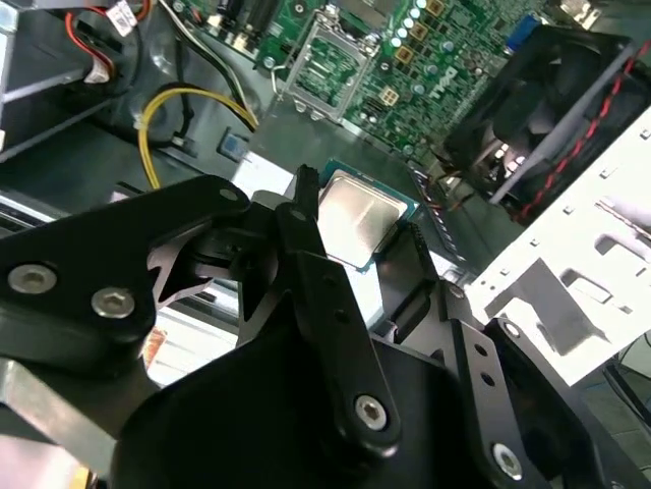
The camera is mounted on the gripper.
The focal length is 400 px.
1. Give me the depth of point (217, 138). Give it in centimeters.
Estimated at 34.5 cm.
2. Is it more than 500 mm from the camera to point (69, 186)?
No.
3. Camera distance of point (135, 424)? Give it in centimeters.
Point (135, 424) sits about 5.5 cm away.
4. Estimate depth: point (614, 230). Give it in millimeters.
It's about 396 mm away.
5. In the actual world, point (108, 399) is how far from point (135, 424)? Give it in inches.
About 0.4 in, straight-line.
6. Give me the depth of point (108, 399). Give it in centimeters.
The camera is 6.1 cm from point (108, 399).
